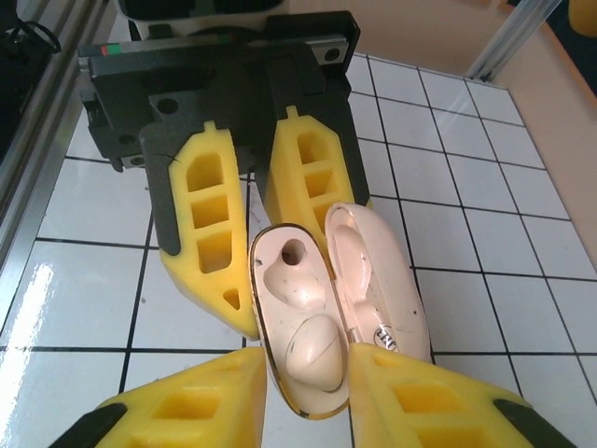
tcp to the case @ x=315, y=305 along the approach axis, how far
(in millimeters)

14 mm.

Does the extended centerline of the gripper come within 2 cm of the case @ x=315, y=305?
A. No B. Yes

B. Yes

